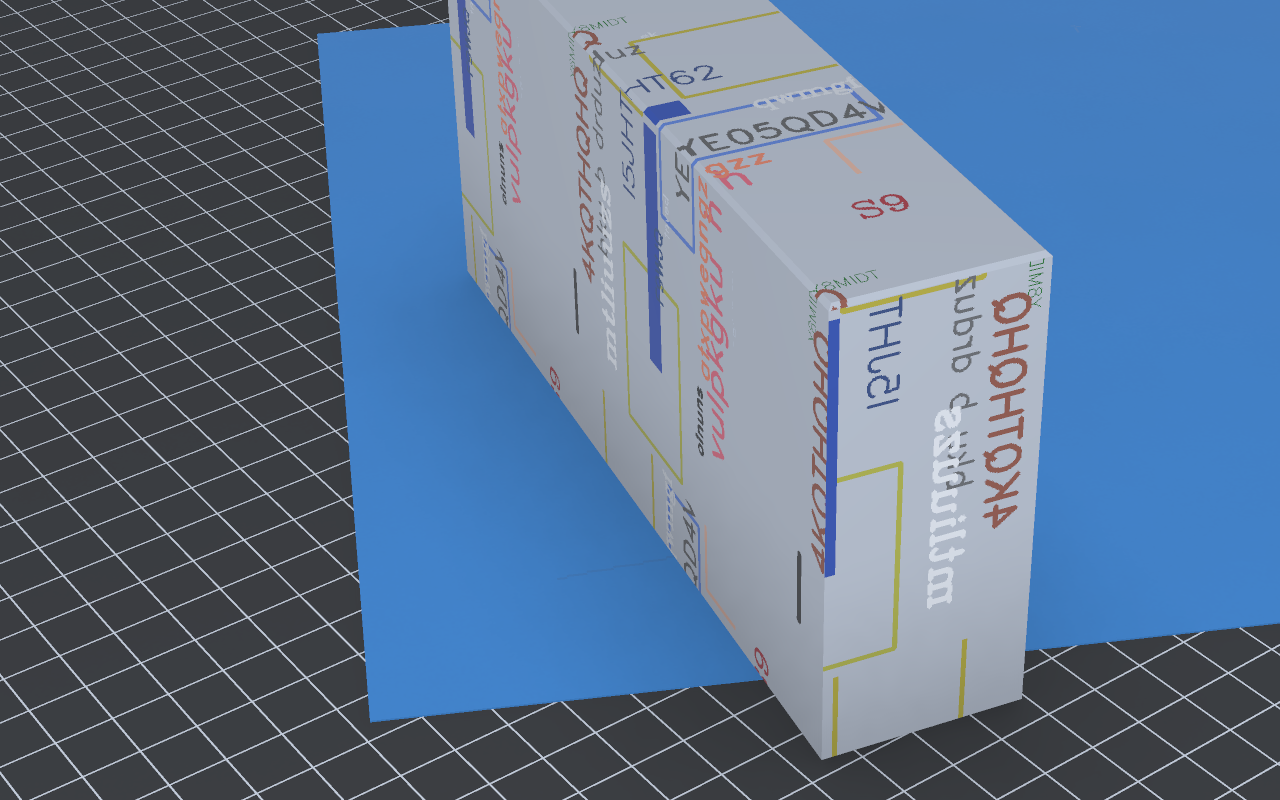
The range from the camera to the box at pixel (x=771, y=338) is 39 cm.
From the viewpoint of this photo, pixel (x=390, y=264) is 55 cm away.
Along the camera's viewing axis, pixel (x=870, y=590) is 40 cm out.
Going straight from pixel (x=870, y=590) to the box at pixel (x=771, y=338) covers 4 cm.
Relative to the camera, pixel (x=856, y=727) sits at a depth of 41 cm.
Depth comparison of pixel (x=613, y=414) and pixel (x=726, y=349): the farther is pixel (x=613, y=414).
